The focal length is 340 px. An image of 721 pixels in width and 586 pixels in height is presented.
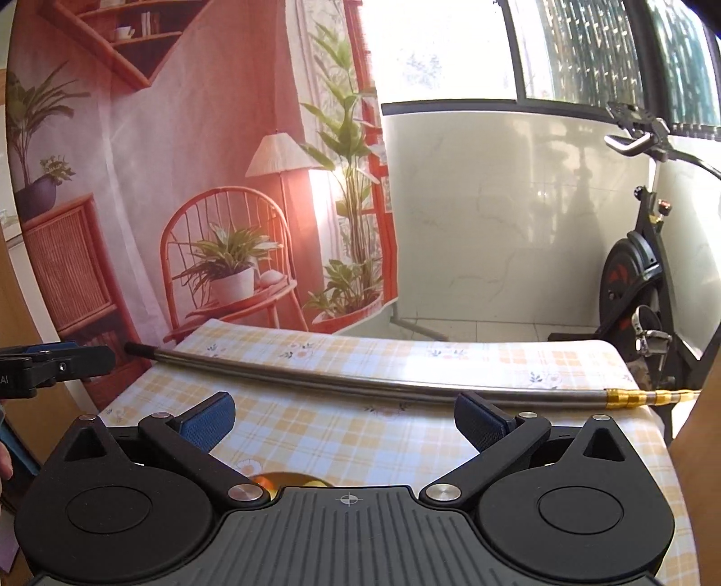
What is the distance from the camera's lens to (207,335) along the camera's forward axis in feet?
2.423

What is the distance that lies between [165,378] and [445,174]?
126.2 cm

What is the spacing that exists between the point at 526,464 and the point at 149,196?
0.890m

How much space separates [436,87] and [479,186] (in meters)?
0.509

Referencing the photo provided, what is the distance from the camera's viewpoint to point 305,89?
88.6 cm

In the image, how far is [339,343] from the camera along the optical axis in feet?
2.134

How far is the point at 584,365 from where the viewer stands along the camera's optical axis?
18.28 inches

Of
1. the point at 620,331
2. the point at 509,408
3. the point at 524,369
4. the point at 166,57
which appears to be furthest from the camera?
the point at 620,331

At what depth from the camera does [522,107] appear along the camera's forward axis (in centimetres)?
108.1

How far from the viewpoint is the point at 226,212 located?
0.858 m

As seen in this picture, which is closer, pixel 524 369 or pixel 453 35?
pixel 524 369

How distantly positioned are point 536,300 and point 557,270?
7.02 inches

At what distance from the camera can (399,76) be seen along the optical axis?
1240 millimetres

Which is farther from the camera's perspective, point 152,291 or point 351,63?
point 351,63

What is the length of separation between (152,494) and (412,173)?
1.456 meters

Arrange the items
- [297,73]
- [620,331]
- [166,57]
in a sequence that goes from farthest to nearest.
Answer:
[620,331] > [297,73] > [166,57]

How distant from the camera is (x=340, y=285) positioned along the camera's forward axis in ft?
3.995

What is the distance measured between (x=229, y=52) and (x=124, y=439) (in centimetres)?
102.2

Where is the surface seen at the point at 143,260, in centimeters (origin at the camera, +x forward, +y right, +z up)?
(73.5, -51.1, 13.9)

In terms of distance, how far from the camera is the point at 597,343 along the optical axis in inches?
20.17

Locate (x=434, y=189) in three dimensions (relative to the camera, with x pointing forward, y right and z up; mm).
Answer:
(1324, 378, 531)

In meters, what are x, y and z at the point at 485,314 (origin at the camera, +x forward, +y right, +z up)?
(1.503, 0.667, 0.004)

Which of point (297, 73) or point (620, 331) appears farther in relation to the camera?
point (620, 331)
